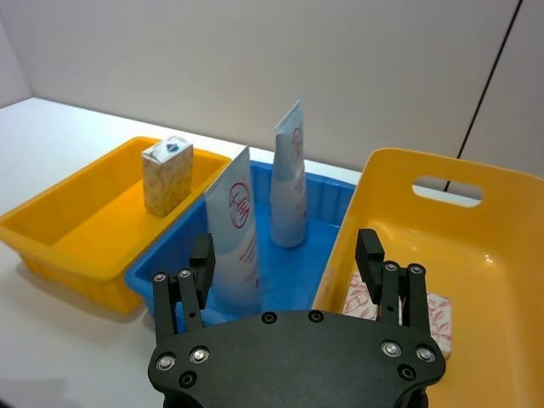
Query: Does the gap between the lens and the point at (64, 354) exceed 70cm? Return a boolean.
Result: False
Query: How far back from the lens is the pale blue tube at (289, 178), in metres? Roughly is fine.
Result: 0.35m.
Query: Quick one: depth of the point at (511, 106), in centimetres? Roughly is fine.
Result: 45cm.
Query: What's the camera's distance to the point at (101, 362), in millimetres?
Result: 314mm.
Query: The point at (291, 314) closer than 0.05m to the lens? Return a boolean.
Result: False
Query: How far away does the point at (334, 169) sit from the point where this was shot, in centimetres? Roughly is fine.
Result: 58cm.
